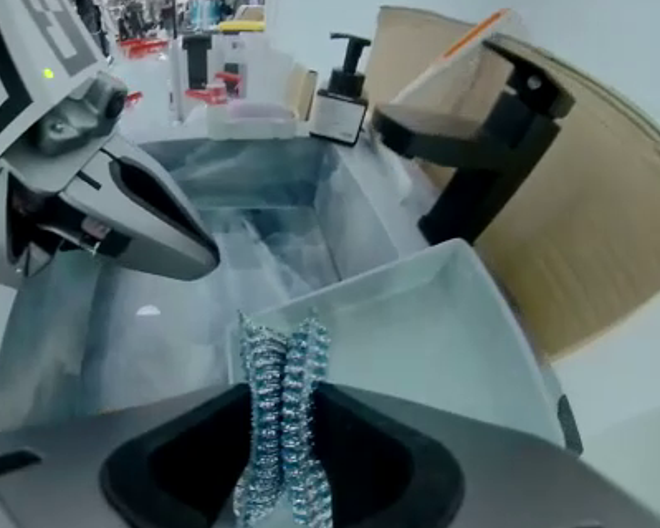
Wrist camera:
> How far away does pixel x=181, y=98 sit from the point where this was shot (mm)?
894 mm.
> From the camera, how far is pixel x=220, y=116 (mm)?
270 mm.
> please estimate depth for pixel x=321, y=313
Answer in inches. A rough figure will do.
8 in.
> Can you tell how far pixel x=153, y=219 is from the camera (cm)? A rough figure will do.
12 cm.
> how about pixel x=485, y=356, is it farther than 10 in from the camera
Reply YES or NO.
NO.
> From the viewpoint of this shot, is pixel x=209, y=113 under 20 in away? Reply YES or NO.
YES.
